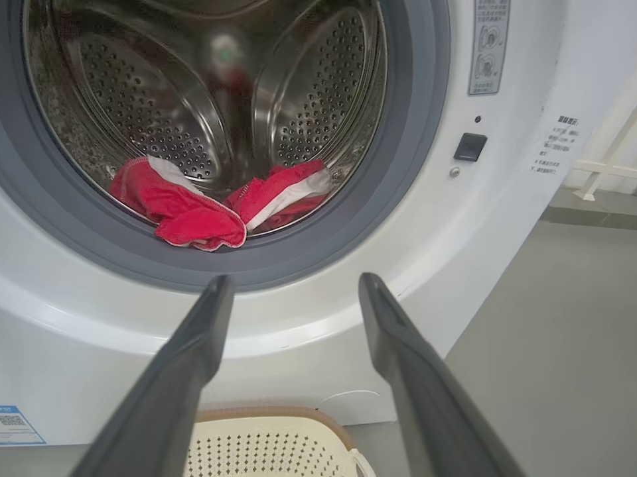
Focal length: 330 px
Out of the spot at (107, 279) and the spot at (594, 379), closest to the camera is the spot at (107, 279).
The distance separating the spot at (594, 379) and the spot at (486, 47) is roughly 81.2 centimeters.
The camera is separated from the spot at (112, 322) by 30.6 centimeters.
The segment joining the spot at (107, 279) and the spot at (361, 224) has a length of 23.7 centimeters.
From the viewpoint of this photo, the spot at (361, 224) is 30.0 centimeters away.
